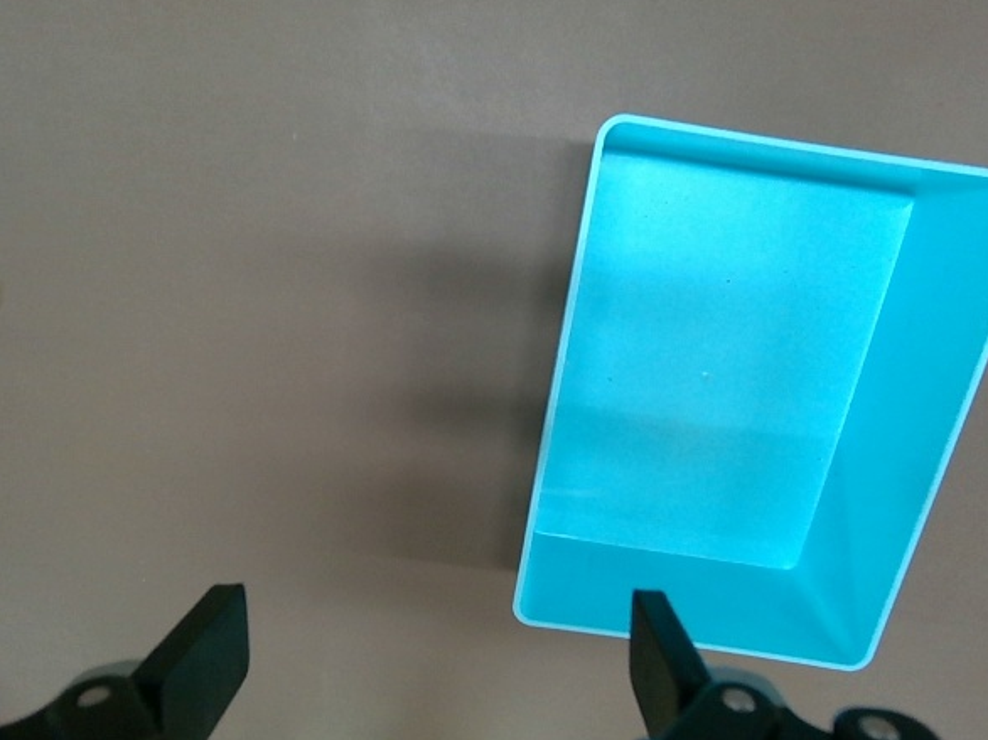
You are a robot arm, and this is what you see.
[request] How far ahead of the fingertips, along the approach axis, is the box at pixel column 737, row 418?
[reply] The approach-axis offset between the TCP and the box at pixel column 737, row 418 is 31.7 cm.
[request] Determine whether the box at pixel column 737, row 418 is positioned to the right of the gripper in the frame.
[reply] Yes
